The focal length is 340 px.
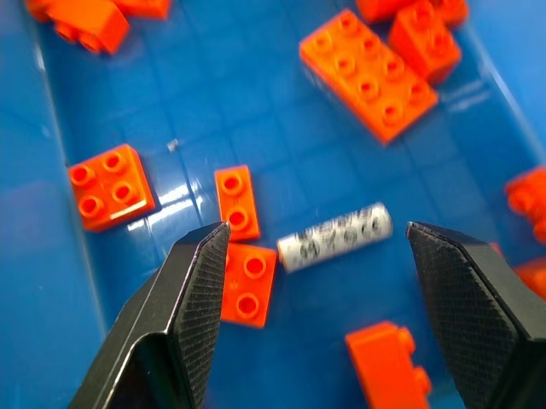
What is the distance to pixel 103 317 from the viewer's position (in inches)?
5.28

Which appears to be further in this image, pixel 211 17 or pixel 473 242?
pixel 211 17

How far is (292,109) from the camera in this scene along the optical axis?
0.153m

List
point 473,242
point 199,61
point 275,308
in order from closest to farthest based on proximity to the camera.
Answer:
point 473,242
point 275,308
point 199,61

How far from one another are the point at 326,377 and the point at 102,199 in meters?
0.114

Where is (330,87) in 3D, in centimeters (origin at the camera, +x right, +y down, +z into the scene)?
(2.8, -5.4, 15.4)

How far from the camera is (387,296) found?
0.133 m

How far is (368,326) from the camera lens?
0.130 metres

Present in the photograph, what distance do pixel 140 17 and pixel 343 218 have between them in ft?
0.467

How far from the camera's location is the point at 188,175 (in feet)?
0.490

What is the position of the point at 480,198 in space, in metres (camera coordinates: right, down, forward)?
(0.090, -0.002, 0.141)

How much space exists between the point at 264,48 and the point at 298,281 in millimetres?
111

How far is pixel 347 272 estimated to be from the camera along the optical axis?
0.135 metres

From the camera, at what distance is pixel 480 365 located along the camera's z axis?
0.067 m

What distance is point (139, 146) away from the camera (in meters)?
0.154

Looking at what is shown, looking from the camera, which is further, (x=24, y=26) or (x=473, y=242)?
(x=24, y=26)

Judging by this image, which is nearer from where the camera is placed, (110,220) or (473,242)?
(473,242)

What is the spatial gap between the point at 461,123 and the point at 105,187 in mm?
157

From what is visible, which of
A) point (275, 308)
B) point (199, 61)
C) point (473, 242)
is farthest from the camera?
point (199, 61)

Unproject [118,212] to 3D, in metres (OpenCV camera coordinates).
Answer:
(-0.062, 0.003, 0.139)

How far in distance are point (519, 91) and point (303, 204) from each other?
102 mm

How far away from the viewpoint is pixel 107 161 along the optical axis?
14.2 cm

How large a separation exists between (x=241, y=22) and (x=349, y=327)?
15.0 cm
